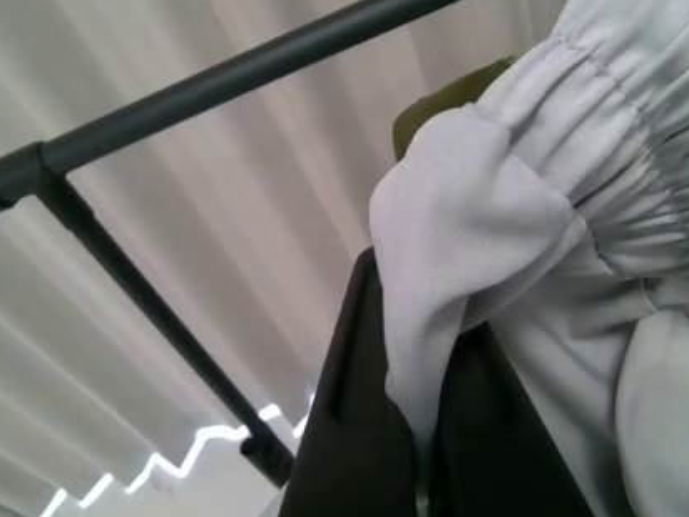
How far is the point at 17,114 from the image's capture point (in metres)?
1.003

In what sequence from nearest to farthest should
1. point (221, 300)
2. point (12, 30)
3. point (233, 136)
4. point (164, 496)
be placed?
1. point (12, 30)
2. point (233, 136)
3. point (221, 300)
4. point (164, 496)

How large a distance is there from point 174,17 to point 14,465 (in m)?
1.326

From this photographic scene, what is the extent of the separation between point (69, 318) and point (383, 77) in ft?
3.002

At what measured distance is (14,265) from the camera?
119.4cm

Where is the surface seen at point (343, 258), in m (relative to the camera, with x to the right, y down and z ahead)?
(0.000, 0.001, 1.309)

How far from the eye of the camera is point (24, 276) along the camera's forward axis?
3.985ft

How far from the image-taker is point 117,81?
1009mm

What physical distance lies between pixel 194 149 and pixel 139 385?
71.8 cm

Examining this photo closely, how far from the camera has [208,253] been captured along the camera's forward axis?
1258mm

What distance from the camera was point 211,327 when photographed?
4.323ft

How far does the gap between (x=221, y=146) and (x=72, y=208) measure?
2.369 ft

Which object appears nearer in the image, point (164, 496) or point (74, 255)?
point (74, 255)

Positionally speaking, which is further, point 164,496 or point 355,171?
point 164,496

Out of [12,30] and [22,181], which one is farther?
[12,30]

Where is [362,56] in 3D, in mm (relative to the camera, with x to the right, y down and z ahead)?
(34, -375, 1021)

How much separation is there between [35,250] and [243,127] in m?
0.540

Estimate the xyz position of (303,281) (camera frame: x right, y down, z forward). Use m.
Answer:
(-0.099, 0.059, 1.347)

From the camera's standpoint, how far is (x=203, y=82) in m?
0.372

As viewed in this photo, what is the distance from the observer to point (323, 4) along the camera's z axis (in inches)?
38.16

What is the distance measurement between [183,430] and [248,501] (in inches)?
12.00

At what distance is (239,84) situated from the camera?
37.4 cm

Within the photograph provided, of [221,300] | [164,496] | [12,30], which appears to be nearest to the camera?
[12,30]
